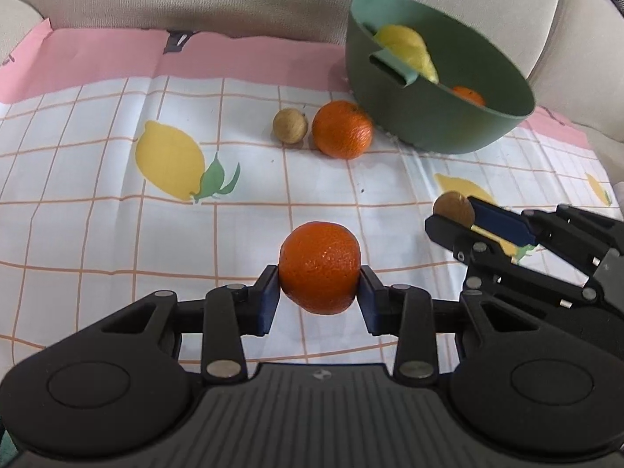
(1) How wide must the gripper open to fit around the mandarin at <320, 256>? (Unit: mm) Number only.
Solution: 35
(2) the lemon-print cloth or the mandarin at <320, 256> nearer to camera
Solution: mandarin
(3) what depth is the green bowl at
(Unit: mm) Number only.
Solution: 228
